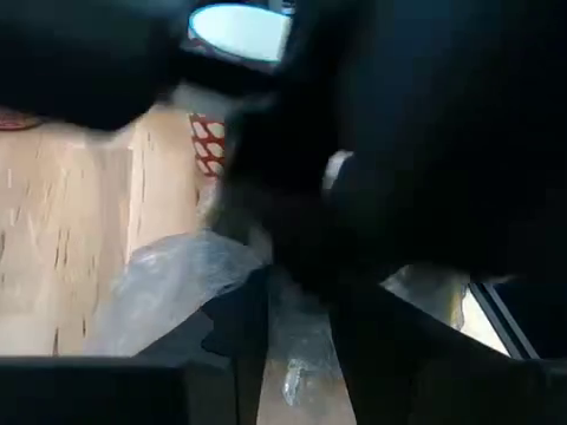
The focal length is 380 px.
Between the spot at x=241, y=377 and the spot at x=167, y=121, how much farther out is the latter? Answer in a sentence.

Along the viewing axis, the spot at x=167, y=121 lies beyond the spot at x=241, y=377 by 22.7 cm.

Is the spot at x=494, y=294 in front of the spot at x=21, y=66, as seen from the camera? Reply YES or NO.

NO

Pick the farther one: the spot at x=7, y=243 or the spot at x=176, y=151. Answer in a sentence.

Of the spot at x=7, y=243 and the spot at x=176, y=151, the one farther from the camera is the spot at x=176, y=151.

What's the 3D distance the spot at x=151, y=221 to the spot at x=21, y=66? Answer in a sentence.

From the spot at x=151, y=221 to the spot at x=21, y=66 it is 16.0 cm.

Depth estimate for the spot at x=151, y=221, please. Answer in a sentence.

From the viewpoint of this photo, the spot at x=151, y=221 is 22.1 cm away.

